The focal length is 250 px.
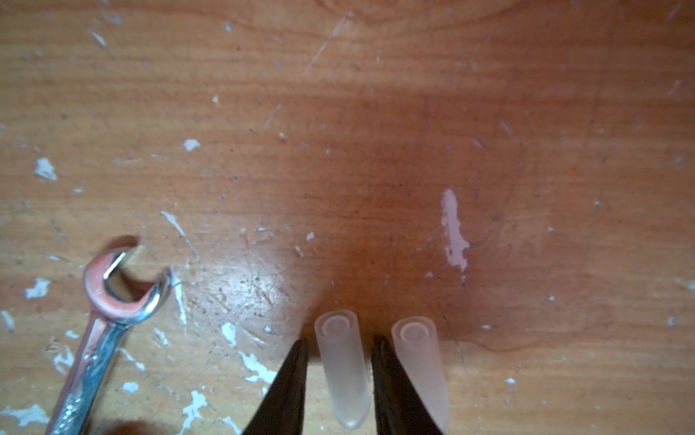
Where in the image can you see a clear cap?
[344, 369]

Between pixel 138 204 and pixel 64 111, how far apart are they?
3.3 cm

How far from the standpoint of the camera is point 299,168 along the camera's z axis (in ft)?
0.26

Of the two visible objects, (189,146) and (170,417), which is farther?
(170,417)

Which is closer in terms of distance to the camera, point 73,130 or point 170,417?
point 73,130

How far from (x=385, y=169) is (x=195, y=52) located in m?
0.07

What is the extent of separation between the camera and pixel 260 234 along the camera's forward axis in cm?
8.5

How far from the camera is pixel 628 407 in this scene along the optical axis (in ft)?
0.35

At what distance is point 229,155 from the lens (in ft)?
0.26

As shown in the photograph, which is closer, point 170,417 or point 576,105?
point 576,105

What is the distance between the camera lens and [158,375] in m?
0.10

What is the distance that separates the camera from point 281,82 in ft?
0.24

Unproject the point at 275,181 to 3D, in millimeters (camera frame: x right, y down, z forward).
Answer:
(-24, -11, 80)

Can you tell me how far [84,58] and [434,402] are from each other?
160mm

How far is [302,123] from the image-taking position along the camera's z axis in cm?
7.6

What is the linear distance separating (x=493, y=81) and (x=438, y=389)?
103 mm

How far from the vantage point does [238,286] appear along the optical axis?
0.09 m

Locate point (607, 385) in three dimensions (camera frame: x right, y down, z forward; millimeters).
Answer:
(105, 63, 105)
